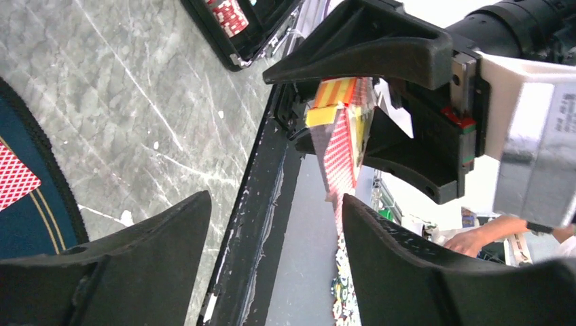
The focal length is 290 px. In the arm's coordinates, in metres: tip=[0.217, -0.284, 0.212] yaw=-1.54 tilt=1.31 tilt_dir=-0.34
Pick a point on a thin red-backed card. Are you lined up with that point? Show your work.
Thin red-backed card: at (18, 180)
Spot straight below the gripper: (103, 212)
Error right in the picture ≈ -0.064 m
Error up in the picture ≈ 0.018 m
Picture right, in the arm's axes = (cos(yaw), sin(yaw)) = (cos(-1.54), sin(-1.54)) = (0.031, -1.000)
Picture up, in the arm's axes = (-sin(yaw), cos(yaw)) = (1.000, 0.031)
Move = error right * picture right + error up * picture up = -0.064 * (0.031, -1.000) + 0.018 * (1.000, 0.031) = (0.016, 0.065) m
Target = tip + move = (0.217, -0.284) + (0.016, 0.065) = (0.233, -0.219) m
Length of the move = sqrt(0.016^2 + 0.065^2) = 0.067 m
Lined up (within 0.02 m)? 0.067 >= 0.02, so no
